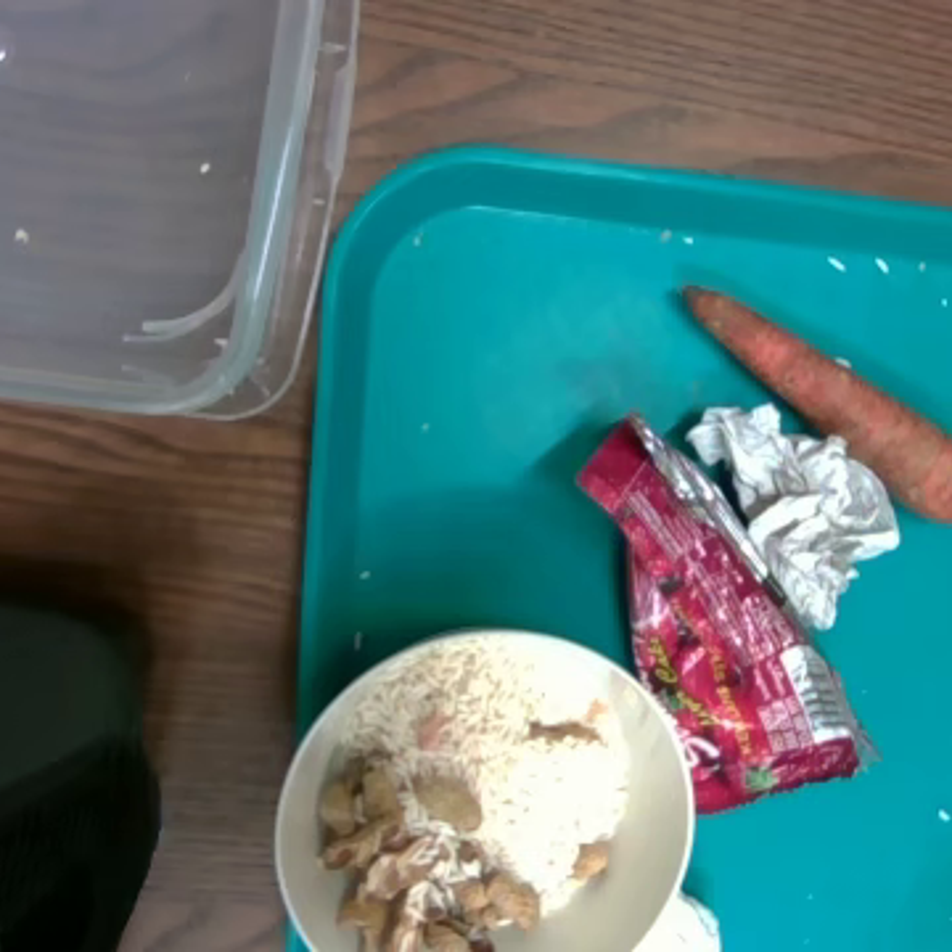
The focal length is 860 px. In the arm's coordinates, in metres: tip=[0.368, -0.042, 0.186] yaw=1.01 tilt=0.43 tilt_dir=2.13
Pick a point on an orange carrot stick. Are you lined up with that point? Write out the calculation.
Orange carrot stick: at (916, 458)
Spot straight below the gripper: (453, 542)
Error right in the image ~ 0.148 m
Error up in the image ~ 0.028 m
Image right, in the arm's axes = (cos(yaw), sin(yaw)) = (cos(1.01), sin(1.01)) = (0.532, 0.847)
Image up, in the arm's axes = (-sin(yaw), cos(yaw)) = (-0.847, 0.532)
Move = error right * image right + error up * image up = 0.148 * (0.532, 0.847) + 0.028 * (-0.847, 0.532) = (0.055, 0.140) m
Goal = tip + move = (0.368, -0.042) + (0.055, 0.140) = (0.423, 0.098) m
Distance to move = sqrt(0.055**2 + 0.140**2) = 0.150 m
Lined up (within 0.02 m)? 0.150 >= 0.02, so no
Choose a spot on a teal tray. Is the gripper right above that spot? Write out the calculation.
Teal tray: at (509, 331)
Spot straight below the gripper: (453, 542)
Error right in the image ~ 0.019 m
Error up in the image ~ 0.068 m
Image right, in the arm's axes = (cos(yaw), sin(yaw)) = (cos(1.01), sin(1.01)) = (0.532, 0.847)
Image up, in the arm's axes = (-sin(yaw), cos(yaw)) = (-0.847, 0.532)
Move = error right * image right + error up * image up = 0.019 * (0.532, 0.847) + 0.068 * (-0.847, 0.532) = (-0.047, 0.052) m
Goal = tip + move = (0.368, -0.042) + (-0.047, 0.052) = (0.321, 0.010) m
Distance to move = sqrt((-0.047)**2 + 0.052**2) = 0.070 m
Lined up (within 0.02 m)? 0.070 >= 0.02, so no
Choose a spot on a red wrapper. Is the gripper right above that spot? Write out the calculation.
Red wrapper: at (733, 670)
Spot straight below the gripper: (453, 542)
Error right in the image ~ 0.085 m
Error up in the image ~ -0.038 m
Image right, in the arm's axes = (cos(yaw), sin(yaw)) = (cos(1.01), sin(1.01)) = (0.532, 0.847)
Image up, in the arm's axes = (-sin(yaw), cos(yaw)) = (-0.847, 0.532)
Move = error right * image right + error up * image up = 0.085 * (0.532, 0.847) + (-0.038) * (-0.847, 0.532) = (0.077, 0.052) m
Goal = tip + move = (0.368, -0.042) + (0.077, 0.052) = (0.445, 0.010) m
Distance to move = sqrt(0.077**2 + 0.052**2) = 0.093 m
Lined up (within 0.02 m)? 0.093 >= 0.02, so no
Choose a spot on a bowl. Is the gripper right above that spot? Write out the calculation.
Bowl: at (614, 908)
Spot straight below the gripper: (453, 542)
Error right in the image ~ 0.047 m
Error up in the image ~ -0.111 m
Image right, in the arm's axes = (cos(yaw), sin(yaw)) = (cos(1.01), sin(1.01)) = (0.532, 0.847)
Image up, in the arm's axes = (-sin(yaw), cos(yaw)) = (-0.847, 0.532)
Move = error right * image right + error up * image up = 0.047 * (0.532, 0.847) + (-0.111) * (-0.847, 0.532) = (0.119, -0.019) m
Goal = tip + move = (0.368, -0.042) + (0.119, -0.019) = (0.487, -0.061) m
Distance to move = sqrt(0.119**2 + (-0.019)**2) = 0.121 m
Lined up (within 0.02 m)? 0.121 >= 0.02, so no
